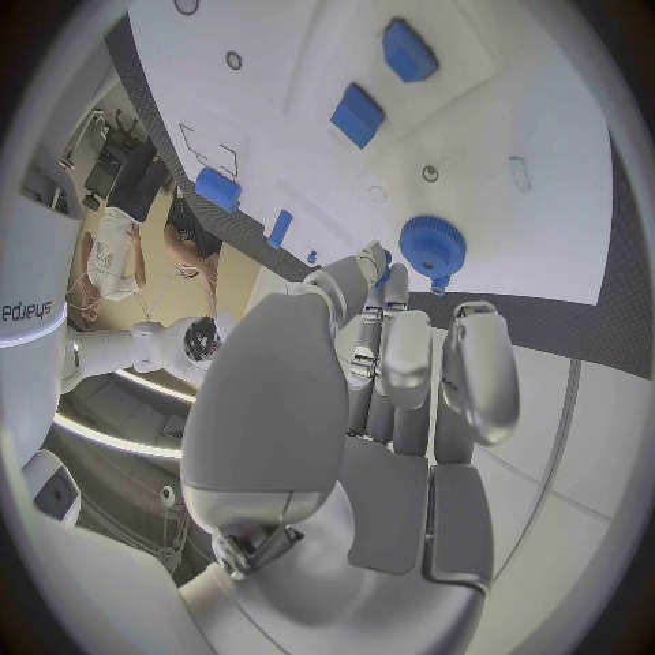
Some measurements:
**Question:** Given the point at [324, 130] and the point at [352, 201], return the one closer to the camera.
**Answer:** The point at [324, 130].

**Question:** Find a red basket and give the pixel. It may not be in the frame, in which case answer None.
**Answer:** None

**Question:** How far away does the gear sit from the point where this was shot? It may not be in the frame, in which case answer None.
**Answer:** 12.8 centimetres.

**Question:** Depth reading at the point at [416, 264]?
**Answer:** 15.0 centimetres.

